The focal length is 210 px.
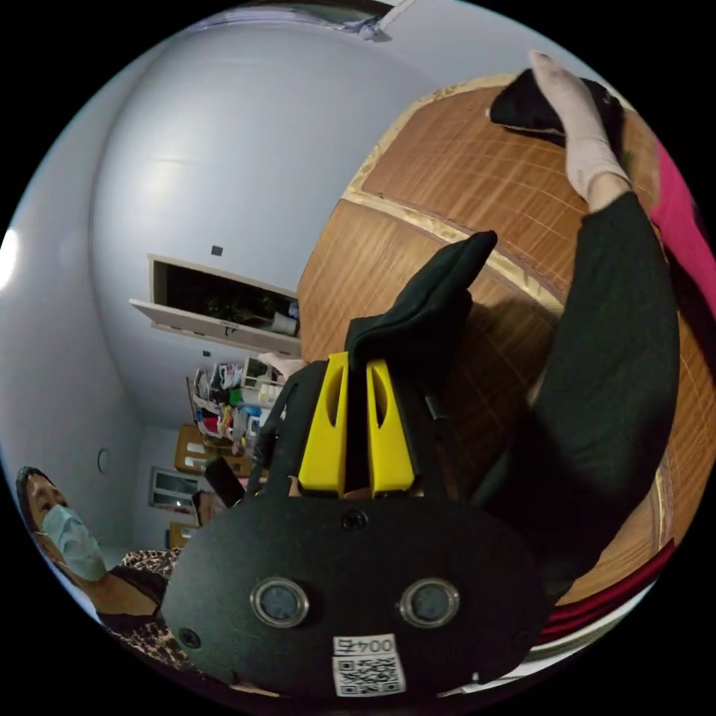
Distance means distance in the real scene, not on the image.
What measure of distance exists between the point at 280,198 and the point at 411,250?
1956 mm

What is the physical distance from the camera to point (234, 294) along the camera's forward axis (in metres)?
3.506

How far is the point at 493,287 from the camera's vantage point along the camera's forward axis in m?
0.320

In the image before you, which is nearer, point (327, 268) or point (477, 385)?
point (477, 385)

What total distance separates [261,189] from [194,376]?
3.514 m

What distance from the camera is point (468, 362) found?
350mm

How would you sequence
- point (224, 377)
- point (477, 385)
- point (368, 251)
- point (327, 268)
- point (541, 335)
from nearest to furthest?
point (541, 335) < point (477, 385) < point (368, 251) < point (327, 268) < point (224, 377)

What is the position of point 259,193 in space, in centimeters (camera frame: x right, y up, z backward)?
(-101.6, 170.8, -152.5)

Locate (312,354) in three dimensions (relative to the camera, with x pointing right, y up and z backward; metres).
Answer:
(-0.248, 0.049, -1.064)

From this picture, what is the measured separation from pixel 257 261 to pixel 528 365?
2729mm

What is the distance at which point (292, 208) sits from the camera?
1723 millimetres

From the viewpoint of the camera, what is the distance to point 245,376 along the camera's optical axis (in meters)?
3.129

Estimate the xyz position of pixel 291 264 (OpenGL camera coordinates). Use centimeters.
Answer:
(-83.2, 120.8, -228.5)

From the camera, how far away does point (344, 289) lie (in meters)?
0.899

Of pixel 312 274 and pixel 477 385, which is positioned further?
pixel 312 274

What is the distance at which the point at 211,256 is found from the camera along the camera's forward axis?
6.457 ft

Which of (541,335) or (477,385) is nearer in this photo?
(541,335)

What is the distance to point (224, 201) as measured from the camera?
149.8cm

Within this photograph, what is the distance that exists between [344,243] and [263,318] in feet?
11.536

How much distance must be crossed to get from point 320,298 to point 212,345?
284.2cm

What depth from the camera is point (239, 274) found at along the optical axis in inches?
88.99

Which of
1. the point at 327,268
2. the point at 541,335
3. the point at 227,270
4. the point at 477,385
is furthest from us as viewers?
the point at 227,270

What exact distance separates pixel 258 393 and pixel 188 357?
152.3 centimetres
